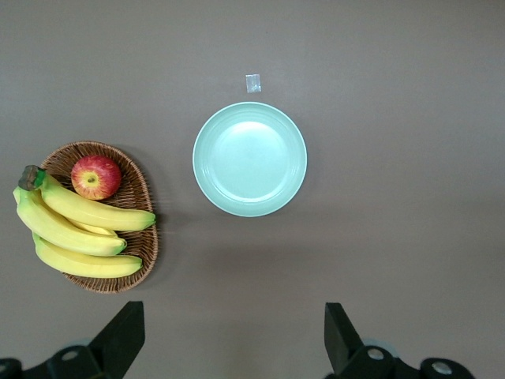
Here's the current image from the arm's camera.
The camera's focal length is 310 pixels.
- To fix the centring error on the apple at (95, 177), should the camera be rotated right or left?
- Left
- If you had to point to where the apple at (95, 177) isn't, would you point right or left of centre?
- Right
